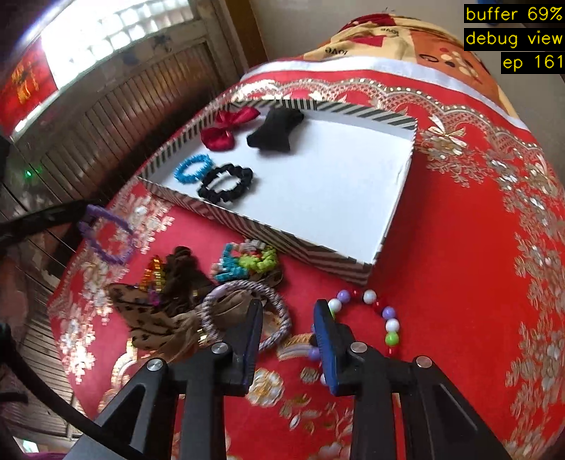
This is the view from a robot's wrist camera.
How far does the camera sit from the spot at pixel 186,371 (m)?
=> 0.065 metres
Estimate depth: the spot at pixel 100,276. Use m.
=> 0.227 metres
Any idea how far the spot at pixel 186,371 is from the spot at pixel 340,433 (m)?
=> 0.111 metres
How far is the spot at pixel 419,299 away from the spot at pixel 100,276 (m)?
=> 0.374 metres
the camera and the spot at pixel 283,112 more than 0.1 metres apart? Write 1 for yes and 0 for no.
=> 1
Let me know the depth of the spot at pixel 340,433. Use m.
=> 0.103 metres
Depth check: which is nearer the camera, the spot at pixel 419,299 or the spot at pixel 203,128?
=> the spot at pixel 419,299
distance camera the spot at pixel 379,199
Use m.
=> 0.189 metres
